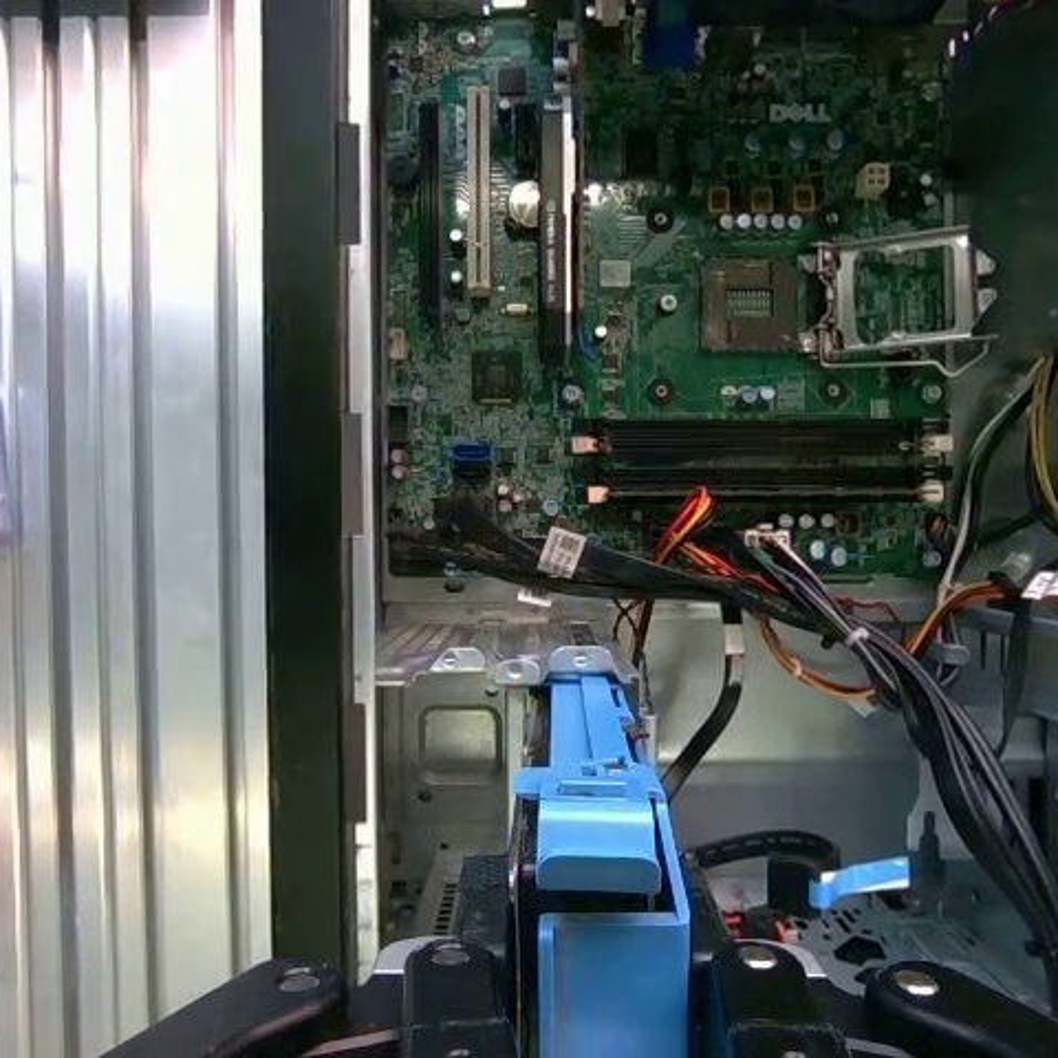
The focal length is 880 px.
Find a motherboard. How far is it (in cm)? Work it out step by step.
Pixel: (616, 219)
Edge pixels: (387, 289), (949, 302)
Span in pixels = √((949 - 387)² + (302 - 289)²) = 562 px
Physical span ≈ 24.2 cm
Distance = focal length × physical span / span in pixels = 880 × 24.2 / 562 = 37.9 cm
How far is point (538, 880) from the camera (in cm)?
12.2
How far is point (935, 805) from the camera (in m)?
0.338
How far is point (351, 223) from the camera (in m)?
0.224
